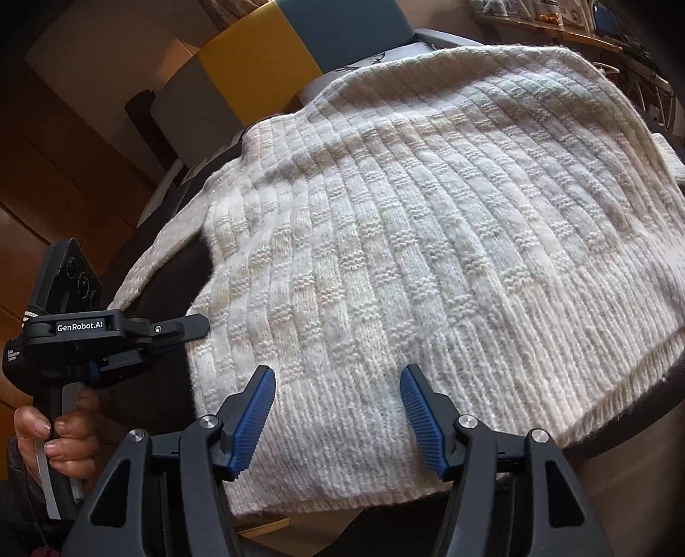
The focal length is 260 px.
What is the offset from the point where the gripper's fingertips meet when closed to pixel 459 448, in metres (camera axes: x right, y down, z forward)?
(0.034, 0.005, -0.070)

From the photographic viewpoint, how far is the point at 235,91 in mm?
767

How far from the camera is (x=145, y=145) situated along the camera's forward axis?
1069mm

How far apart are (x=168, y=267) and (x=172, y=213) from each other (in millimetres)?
266

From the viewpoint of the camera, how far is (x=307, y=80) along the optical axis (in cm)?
72.2

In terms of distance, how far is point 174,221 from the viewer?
0.37 meters

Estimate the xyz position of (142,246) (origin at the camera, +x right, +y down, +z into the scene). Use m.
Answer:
(-0.498, -0.134, 0.539)

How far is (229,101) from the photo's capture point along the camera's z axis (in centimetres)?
80.7

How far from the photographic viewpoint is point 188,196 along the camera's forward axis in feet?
1.63

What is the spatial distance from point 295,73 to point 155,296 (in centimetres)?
91.6

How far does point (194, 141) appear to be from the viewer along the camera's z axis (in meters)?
0.97

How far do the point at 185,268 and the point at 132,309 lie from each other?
0.560 feet

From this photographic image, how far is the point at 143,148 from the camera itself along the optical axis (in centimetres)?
108.0

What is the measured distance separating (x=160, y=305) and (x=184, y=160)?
118.0cm

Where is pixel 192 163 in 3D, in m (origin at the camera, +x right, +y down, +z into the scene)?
(-0.727, -0.687, 1.066)

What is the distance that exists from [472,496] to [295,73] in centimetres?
111.0

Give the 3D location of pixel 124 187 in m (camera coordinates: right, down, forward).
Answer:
(-1.230, -0.647, 1.066)

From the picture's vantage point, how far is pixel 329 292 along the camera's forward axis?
14.3cm

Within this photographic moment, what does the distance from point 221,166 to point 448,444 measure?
1.916 feet
